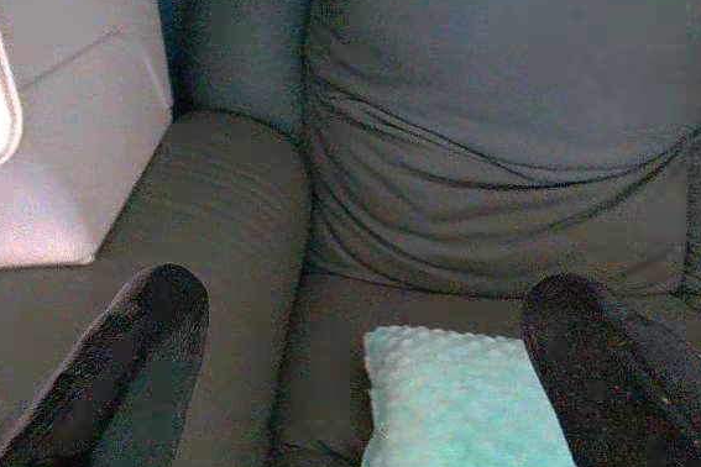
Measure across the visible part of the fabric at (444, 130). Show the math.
Physical span ≈ 46.3 cm
Opposite edges: (305, 130), (692, 130)
Span in the image = 692 - 305 = 387 px
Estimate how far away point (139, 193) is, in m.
0.43
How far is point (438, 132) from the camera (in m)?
0.54
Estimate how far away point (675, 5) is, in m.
0.50
